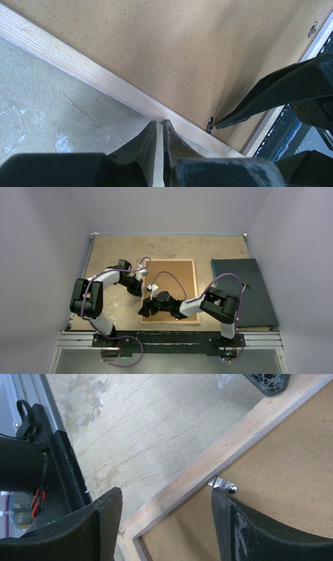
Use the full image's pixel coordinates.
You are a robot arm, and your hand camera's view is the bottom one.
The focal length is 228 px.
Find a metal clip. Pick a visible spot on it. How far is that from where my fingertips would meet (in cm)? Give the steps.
Where the fingertips would meet: at (166, 492), depth ≈ 15.0 cm
Metal clip: at (223, 484), depth ≈ 15.2 cm
Forward = object depth − fingertip depth = 15.2 − 15.0 = 0.2 cm
Right of the fingertips ≈ 3.8 cm
Down from the fingertips ≈ -0.5 cm
Distance = √(forward² + right² + down²) = √(0.2² + 3.8² + (-0.5)²) = 3.8 cm
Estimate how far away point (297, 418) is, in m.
0.132
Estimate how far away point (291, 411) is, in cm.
13.2
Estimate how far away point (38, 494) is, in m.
0.278
